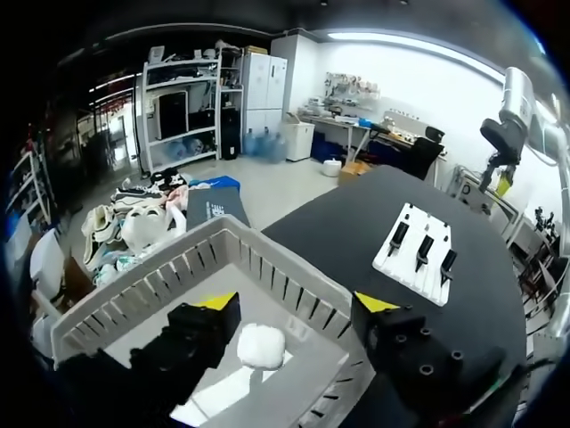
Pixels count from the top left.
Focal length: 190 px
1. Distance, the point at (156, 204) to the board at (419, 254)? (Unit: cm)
Around 91.2 centimetres
